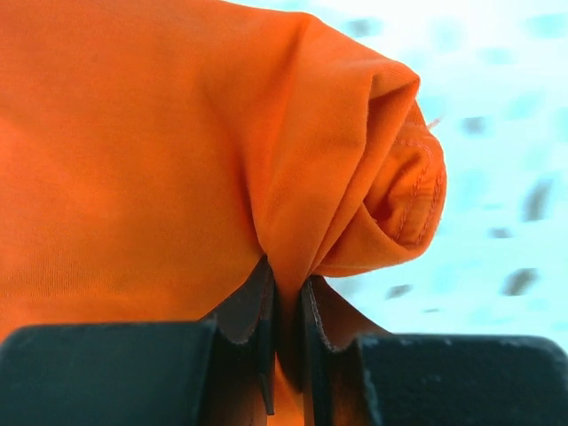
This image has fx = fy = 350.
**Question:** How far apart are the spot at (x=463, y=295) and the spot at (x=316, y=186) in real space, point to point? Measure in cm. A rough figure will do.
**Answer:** Around 12 cm.

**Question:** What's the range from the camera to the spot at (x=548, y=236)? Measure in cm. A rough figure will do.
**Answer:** Around 18 cm.

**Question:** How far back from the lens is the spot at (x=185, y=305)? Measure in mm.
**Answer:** Around 142 mm.

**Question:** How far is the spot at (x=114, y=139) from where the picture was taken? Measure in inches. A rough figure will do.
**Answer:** Around 5 in.

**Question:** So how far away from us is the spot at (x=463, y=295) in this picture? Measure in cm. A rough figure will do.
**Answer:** Around 18 cm.

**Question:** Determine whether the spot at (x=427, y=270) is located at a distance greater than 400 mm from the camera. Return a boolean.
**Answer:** False

